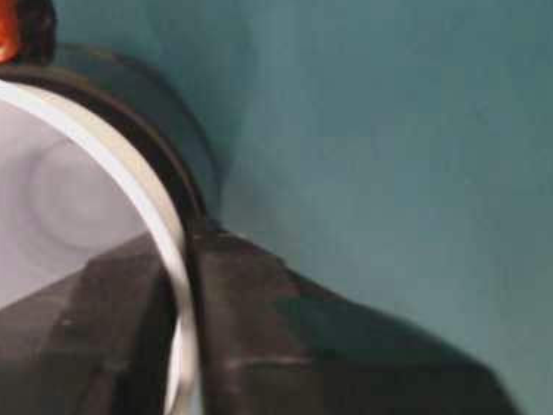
What distance is the surface at <356, 68> from the camera at (inches)?
=> 8.7 inches.
Where along the depth axis is the surface at <358, 37>, counting from the camera (inches)?
=> 8.6 inches.
i need the depth for the surface at <146, 62>
[inches]
=> 8.6 inches.
